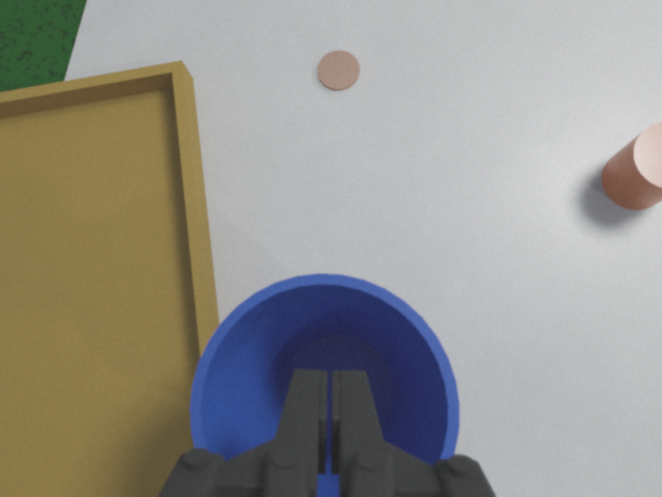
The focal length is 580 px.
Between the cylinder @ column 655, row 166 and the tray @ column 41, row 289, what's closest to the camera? cylinder
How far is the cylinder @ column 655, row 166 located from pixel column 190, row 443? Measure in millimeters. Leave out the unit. 205
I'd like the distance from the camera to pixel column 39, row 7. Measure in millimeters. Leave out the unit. 277
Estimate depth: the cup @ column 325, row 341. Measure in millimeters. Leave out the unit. 233
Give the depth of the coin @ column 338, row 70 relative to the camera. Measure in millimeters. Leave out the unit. 256
